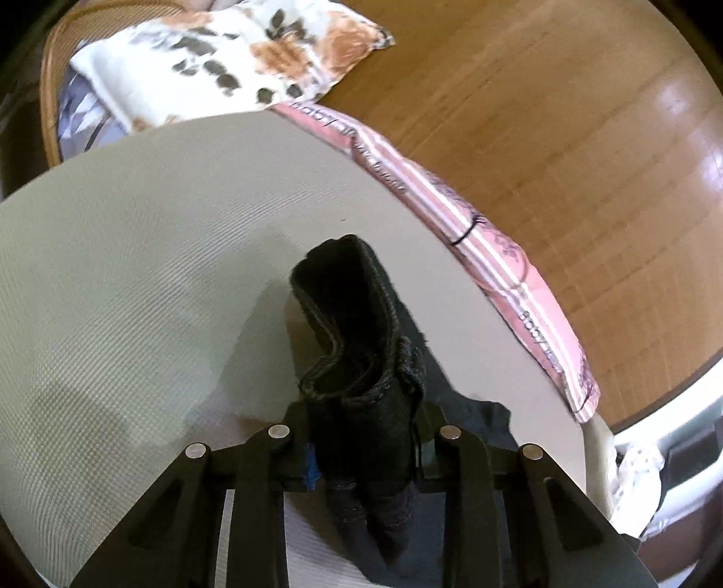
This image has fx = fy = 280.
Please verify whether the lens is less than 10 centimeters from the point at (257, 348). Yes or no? No
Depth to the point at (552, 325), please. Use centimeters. Looks like 46.3 centimeters.
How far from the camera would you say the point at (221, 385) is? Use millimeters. Around 160 millimeters.
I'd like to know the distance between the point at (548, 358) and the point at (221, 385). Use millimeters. Looks like 587 millimeters.
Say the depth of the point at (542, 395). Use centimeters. 47.5 centimeters.
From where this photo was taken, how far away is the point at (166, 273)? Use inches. 6.5 inches from the camera.
